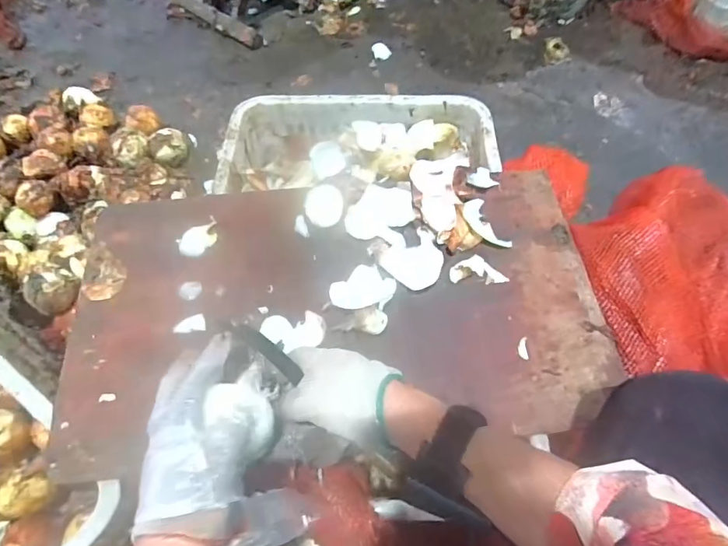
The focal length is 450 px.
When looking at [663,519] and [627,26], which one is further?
[627,26]

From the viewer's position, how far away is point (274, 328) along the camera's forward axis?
450 millimetres

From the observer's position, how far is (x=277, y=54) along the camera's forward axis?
1.118m

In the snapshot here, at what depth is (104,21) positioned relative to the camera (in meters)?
1.042

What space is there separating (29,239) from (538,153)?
2.948 ft

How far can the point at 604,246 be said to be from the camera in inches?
19.87

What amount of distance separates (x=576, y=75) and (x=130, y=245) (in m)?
1.050

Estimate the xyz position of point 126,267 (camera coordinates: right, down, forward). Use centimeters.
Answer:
(-25.5, -0.6, 48.6)

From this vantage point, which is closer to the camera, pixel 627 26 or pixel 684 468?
pixel 684 468

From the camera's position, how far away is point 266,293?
1.555 ft

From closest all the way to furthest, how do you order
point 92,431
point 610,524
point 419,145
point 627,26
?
point 610,524 → point 92,431 → point 419,145 → point 627,26

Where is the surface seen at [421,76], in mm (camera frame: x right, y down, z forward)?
(135, -463, 1068)

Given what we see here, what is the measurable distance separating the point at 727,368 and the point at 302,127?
0.633 metres

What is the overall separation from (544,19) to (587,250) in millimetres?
932

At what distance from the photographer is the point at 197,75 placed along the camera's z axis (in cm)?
104.5

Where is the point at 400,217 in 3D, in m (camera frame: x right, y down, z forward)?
(0.042, -0.062, 0.509)

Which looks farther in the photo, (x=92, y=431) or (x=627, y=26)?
(x=627, y=26)

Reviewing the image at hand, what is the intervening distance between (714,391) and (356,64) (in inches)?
40.95

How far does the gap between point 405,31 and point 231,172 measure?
78.1 cm

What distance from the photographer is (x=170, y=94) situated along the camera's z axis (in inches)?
39.80

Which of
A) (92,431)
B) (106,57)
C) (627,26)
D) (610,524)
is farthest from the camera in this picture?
(627,26)

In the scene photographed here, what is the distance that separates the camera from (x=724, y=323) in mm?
567

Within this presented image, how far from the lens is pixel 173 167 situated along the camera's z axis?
0.916 m
